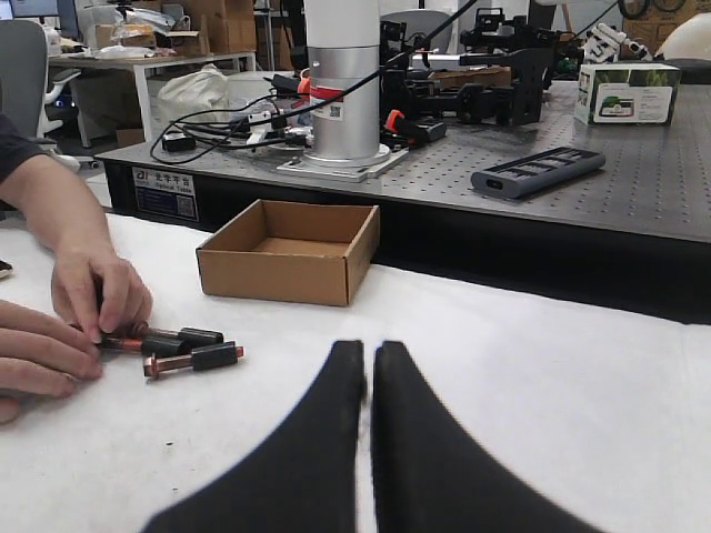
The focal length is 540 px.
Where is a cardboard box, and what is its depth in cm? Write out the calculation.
Position in the image: (618, 93)
Edge pixels: (627, 122), (628, 63)
Size in pixels = sqrt((628 - 627)^2 + (122 - 63)^2) = 59 px
Real size: about 9.2 cm
Depth = focal length * real size / size in pixels = 540 * 9.2 / 59 = 84.2 cm
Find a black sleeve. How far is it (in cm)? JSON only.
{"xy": [16, 149], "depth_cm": 65.2}
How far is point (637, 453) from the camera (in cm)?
35.1
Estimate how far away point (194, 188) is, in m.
0.722
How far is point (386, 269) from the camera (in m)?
0.599
